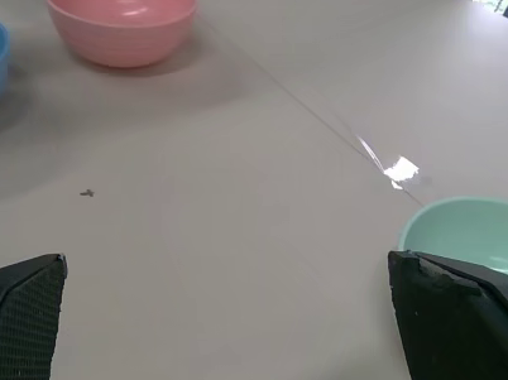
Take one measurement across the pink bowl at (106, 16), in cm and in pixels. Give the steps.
True size ≈ 11.6 cm
Edge pixels: (51, 16), (193, 16)
Size in the image = 193 - 51 = 142 px
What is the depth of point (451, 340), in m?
0.075
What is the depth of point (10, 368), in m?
0.072
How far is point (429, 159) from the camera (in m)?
0.401
